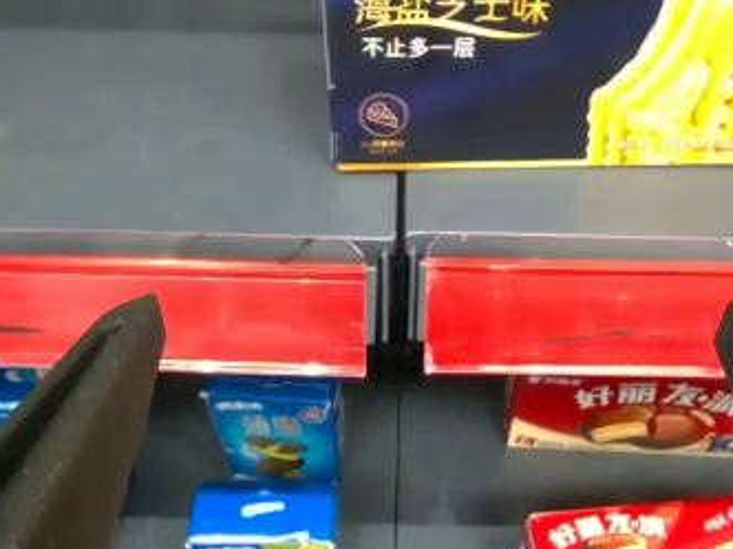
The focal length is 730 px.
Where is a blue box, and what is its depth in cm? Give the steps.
Pixel: (277, 413)
Edge pixels: (217, 428), (341, 428)
Span in pixels = 341 - 217 = 124 px
Actual span ≈ 10.3 cm
Depth = focal length × actual span / span in pixels = 730 × 10.3 / 124 = 60.6 cm
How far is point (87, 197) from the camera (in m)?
0.259
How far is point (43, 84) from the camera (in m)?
0.297
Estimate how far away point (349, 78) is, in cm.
24.3
